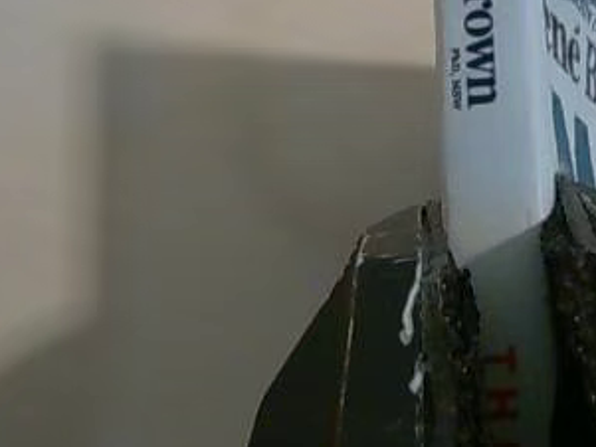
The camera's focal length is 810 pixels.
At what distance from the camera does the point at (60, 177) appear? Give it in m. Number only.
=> 0.146
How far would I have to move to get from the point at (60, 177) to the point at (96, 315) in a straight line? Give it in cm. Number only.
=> 2.5
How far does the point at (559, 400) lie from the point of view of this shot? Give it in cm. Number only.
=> 7.4
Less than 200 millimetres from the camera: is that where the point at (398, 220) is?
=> yes
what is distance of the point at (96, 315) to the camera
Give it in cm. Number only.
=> 13.9
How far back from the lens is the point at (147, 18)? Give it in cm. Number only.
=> 16.2
